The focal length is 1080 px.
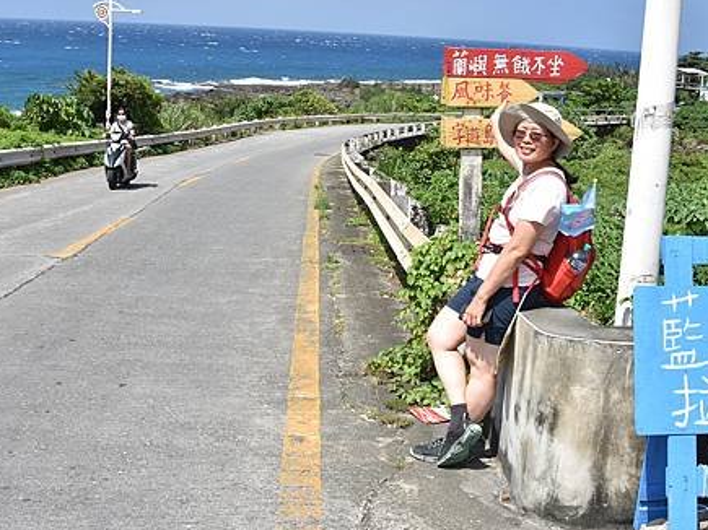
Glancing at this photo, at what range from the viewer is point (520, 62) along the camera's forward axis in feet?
24.2

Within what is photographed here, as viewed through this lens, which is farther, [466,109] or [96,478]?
[466,109]

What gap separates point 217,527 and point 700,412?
6.43ft

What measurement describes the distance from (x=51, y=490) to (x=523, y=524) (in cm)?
201

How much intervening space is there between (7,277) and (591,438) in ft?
21.6

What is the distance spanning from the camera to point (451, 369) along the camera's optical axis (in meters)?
5.21

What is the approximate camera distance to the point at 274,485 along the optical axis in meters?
4.84

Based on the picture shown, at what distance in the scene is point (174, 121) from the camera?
126 feet

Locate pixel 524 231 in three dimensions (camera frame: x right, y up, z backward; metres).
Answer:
(0.75, 0.15, -4.74)

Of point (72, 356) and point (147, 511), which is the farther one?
point (72, 356)

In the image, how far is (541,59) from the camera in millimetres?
7267

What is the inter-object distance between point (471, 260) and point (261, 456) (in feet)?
6.05

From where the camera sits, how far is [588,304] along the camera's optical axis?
849 centimetres

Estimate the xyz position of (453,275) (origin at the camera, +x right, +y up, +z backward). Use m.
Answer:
(0.58, -0.06, -6.32)

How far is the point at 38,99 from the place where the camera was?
28996mm

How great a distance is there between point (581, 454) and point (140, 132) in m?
31.0

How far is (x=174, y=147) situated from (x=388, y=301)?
24677mm

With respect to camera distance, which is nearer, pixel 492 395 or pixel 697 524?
pixel 697 524

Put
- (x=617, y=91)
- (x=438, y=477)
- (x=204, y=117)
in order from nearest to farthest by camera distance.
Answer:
(x=438, y=477)
(x=204, y=117)
(x=617, y=91)

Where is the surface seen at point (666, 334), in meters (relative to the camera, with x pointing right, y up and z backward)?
(1.21, -0.27, -4.15)

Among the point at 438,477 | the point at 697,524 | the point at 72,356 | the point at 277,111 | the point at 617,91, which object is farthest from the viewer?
the point at 617,91

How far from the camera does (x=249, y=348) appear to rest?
7365 millimetres

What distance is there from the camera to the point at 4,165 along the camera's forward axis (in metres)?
19.0
